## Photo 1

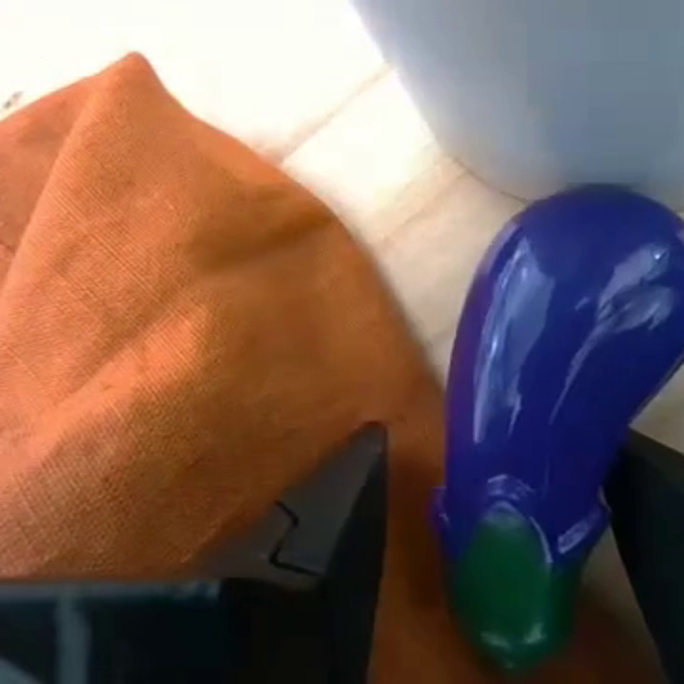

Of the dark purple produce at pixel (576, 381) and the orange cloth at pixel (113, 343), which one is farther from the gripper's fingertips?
orange cloth
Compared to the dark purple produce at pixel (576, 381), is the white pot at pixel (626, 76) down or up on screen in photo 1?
up
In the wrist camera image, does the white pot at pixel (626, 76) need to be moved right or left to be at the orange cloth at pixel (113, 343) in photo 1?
left
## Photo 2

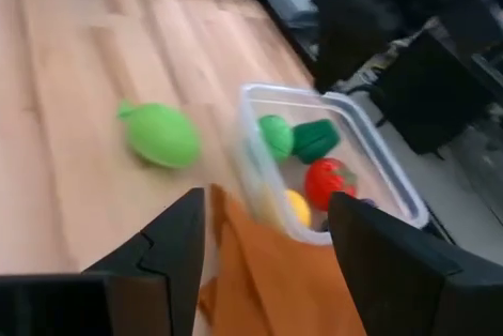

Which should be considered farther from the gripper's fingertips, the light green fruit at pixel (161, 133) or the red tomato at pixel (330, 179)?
red tomato
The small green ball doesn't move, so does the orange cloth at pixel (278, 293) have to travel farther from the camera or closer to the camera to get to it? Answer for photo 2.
farther
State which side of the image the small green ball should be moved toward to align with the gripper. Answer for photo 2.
left
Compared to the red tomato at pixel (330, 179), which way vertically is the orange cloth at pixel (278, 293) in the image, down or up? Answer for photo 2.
down
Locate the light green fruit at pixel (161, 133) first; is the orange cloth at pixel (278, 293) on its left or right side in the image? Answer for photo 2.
right
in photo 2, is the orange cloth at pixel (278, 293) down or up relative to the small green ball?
down
